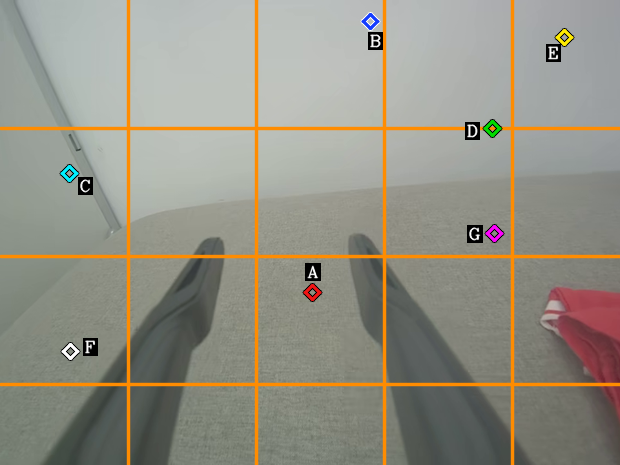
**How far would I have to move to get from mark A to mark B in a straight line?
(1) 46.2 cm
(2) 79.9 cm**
(1)

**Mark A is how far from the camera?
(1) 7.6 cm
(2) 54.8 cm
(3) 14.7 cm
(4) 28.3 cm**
(4)

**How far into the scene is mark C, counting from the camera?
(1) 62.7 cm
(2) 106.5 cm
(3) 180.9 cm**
(1)

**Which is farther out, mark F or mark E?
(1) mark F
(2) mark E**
(2)

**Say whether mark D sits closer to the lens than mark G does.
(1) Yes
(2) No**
(2)

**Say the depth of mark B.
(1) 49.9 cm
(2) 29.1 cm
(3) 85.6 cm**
(1)

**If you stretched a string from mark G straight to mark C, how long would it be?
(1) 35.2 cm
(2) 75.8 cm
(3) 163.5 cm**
(2)

